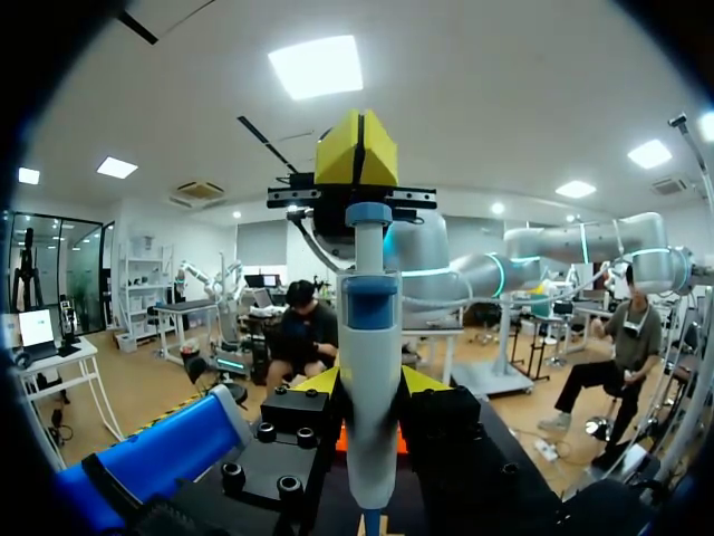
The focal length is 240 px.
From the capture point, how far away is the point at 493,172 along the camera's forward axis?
288.6 cm

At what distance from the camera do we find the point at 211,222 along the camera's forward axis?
4859mm

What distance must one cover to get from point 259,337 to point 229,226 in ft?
14.548

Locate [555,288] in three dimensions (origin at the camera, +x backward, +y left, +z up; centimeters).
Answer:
(-330.8, -336.5, -16.1)

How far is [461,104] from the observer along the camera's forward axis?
1557mm

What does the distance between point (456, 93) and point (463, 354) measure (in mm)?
3242

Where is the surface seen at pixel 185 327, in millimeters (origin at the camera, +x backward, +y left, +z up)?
(-3807, 3830, -1006)

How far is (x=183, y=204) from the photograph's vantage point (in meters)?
3.253

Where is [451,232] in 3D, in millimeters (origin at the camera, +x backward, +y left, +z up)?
(-5317, -1963, 1112)

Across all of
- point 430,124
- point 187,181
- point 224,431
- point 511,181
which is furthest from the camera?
point 511,181

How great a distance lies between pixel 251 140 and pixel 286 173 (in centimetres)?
103.9

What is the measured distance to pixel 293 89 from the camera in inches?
51.57

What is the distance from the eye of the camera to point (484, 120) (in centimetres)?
171.4

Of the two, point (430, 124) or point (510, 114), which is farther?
point (430, 124)

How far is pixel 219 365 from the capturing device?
87.18 inches

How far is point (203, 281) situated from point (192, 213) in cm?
284.7

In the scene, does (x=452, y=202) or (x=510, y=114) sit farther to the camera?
(x=452, y=202)

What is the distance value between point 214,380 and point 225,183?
9.435 feet

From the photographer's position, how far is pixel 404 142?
92.50 inches

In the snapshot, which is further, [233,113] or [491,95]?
[233,113]

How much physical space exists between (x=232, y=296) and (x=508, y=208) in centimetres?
534.4

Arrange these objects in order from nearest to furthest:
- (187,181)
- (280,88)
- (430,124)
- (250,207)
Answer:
(280,88), (430,124), (187,181), (250,207)

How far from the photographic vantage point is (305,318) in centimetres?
184.1
